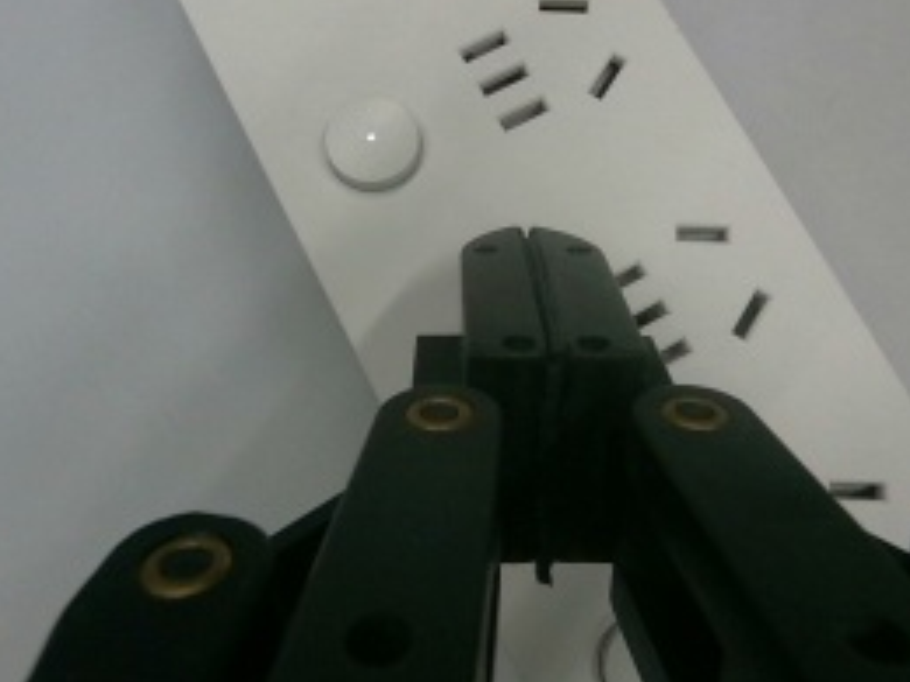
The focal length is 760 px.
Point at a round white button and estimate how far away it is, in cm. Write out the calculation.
Location: (369, 148)
Edges: (323, 143), (421, 143)
Span in pixels = 421 − 323 = 98 px
Physical span ≈ 1.5 cm
Depth = focal length × physical span ÷ span in pixels = 760 × 1.5 ÷ 98 = 11.6 cm
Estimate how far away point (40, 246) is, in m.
0.143
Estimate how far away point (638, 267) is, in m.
0.110
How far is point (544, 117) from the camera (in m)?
0.115
